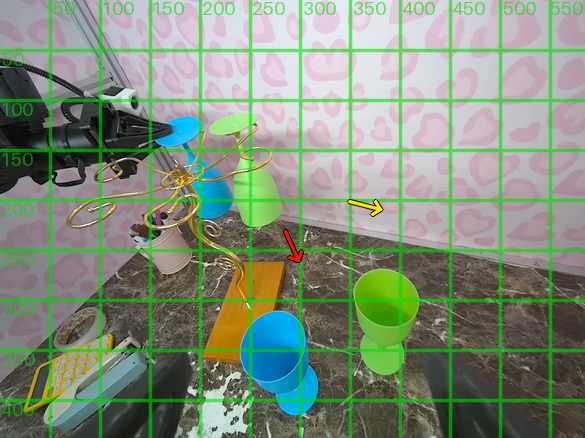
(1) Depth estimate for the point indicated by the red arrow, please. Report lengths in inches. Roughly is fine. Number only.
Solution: 24
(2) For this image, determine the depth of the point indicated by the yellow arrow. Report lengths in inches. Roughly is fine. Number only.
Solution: 24
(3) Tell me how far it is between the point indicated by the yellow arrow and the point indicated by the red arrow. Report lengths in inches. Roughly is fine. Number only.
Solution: 9
